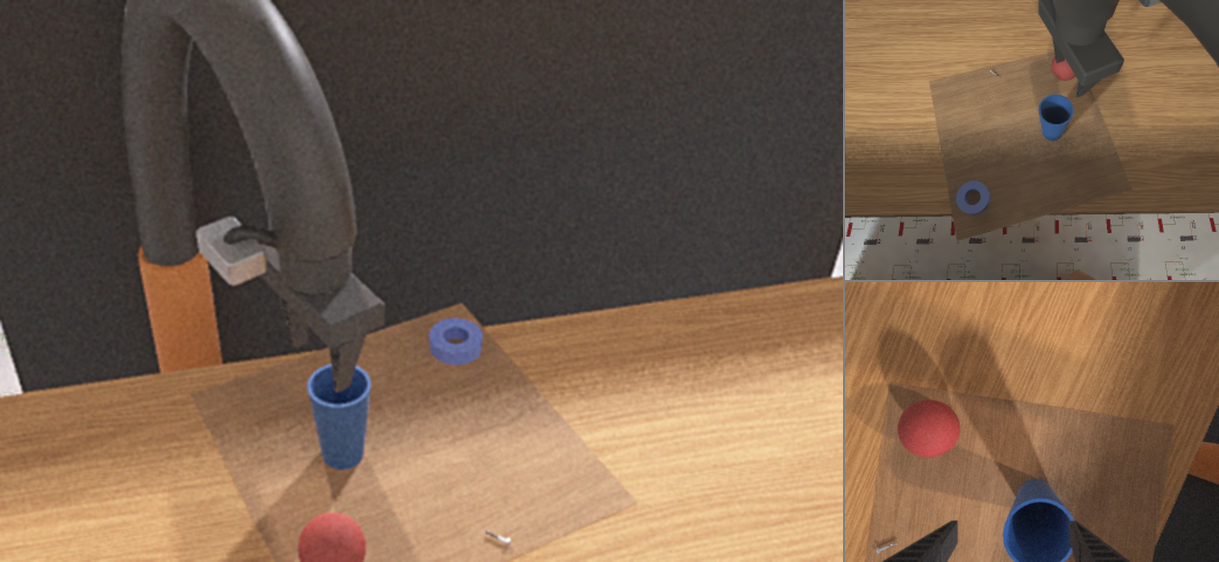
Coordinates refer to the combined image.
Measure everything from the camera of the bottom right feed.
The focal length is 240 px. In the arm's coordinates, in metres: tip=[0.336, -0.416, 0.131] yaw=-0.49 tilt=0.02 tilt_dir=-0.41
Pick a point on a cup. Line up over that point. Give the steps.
Cup: at (1037, 525)
Where the gripper would land: (1019, 472)
Error right in the picture ~ 0.022 m
Error up in the picture ~ -0.055 m
Picture right, in the arm's axes = (cos(yaw), sin(yaw)) = (cos(-0.49), sin(-0.49)) = (0.882, -0.471)
Picture up, in the arm's axes = (-sin(yaw), cos(yaw)) = (0.471, 0.882)
Move = error right * picture right + error up * picture up = 0.022 * (0.882, -0.471) + (-0.055) * (0.471, 0.882) = (-0.007, -0.059) m
Target = tip + move = (0.336, -0.416) + (-0.007, -0.059) = (0.329, -0.475) m
Length of the move = sqrt((-0.007)**2 + (-0.059)**2) = 0.059 m
Lined up before moving (within 0.02 m)? 0.059 >= 0.02, so no
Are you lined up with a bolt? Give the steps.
Bolt: at (880, 549)
Where the gripper would land: (1019, 472)
Error right in the picture ~ -0.179 m
Error up in the picture ~ -0.099 m
Picture right, in the arm's axes = (cos(yaw), sin(yaw)) = (cos(-0.49), sin(-0.49)) = (0.882, -0.471)
Picture up, in the arm's axes = (-sin(yaw), cos(yaw)) = (0.471, 0.882)
Move = error right * picture right + error up * picture up = -0.179 * (0.882, -0.471) + (-0.099) * (0.471, 0.882) = (-0.205, -0.003) m
Target = tip + move = (0.336, -0.416) + (-0.205, -0.003) = (0.131, -0.419) m
Length of the move = sqrt((-0.205)**2 + (-0.003)**2) = 0.205 m
Lined up (within 0.02 m)? 0.205 >= 0.02, so no
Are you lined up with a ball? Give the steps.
Ball: at (928, 429)
Where the gripper would land: (1019, 472)
Error right in the picture ~ -0.093 m
Error up in the picture ~ 0.060 m
Picture right, in the arm's axes = (cos(yaw), sin(yaw)) = (cos(-0.49), sin(-0.49)) = (0.882, -0.471)
Picture up, in the arm's axes = (-sin(yaw), cos(yaw)) = (0.471, 0.882)
Move = error right * picture right + error up * picture up = -0.093 * (0.882, -0.471) + 0.060 * (0.471, 0.882) = (-0.054, 0.097) m
Target = tip + move = (0.336, -0.416) + (-0.054, 0.097) = (0.282, -0.319) m
Length of the move = sqrt((-0.054)**2 + 0.097**2) = 0.111 m
Lined up (within 0.02 m)? 0.111 >= 0.02, so no
